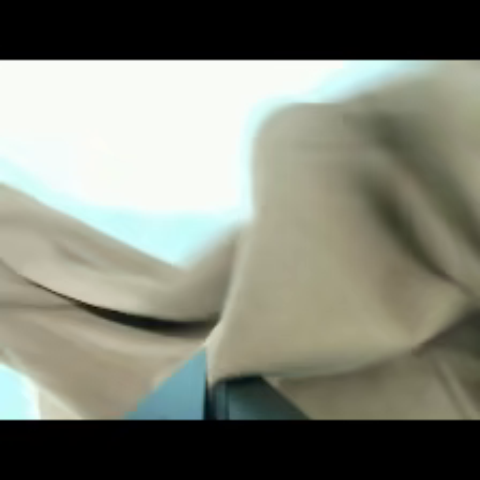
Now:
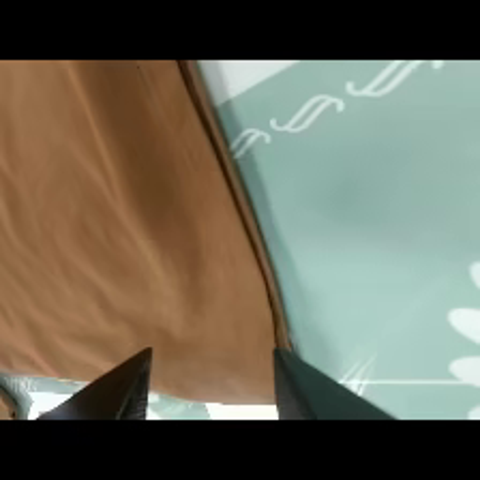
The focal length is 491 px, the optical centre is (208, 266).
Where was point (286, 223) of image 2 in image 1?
out of view
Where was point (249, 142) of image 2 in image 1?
out of view
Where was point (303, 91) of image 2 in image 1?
out of view
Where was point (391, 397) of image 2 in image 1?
out of view
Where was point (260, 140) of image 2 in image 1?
out of view
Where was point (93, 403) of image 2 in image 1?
on the gripper
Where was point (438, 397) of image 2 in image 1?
out of view
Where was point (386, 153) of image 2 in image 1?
out of view
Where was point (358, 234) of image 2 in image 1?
out of view
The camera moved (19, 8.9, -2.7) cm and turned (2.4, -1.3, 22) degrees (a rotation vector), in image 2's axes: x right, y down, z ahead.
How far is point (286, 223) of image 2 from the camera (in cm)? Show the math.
Match in image 1: out of view, so can't triangulate
Estimated depth ≈ 22.1 cm
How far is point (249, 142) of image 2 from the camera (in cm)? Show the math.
Match in image 1: out of view, so can't triangulate
Estimated depth ≈ 21.8 cm
